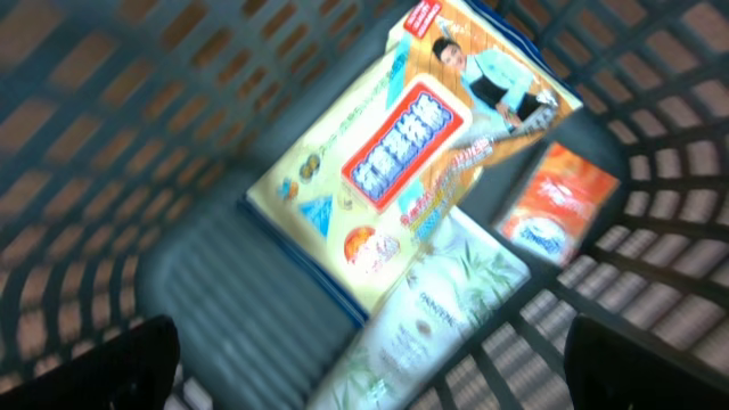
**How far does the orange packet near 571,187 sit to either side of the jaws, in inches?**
6 to the right

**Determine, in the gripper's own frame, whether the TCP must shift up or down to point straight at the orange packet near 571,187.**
down

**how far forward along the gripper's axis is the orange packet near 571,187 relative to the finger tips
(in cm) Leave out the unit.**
17

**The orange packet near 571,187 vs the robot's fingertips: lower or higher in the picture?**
higher

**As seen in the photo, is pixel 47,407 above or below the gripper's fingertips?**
below

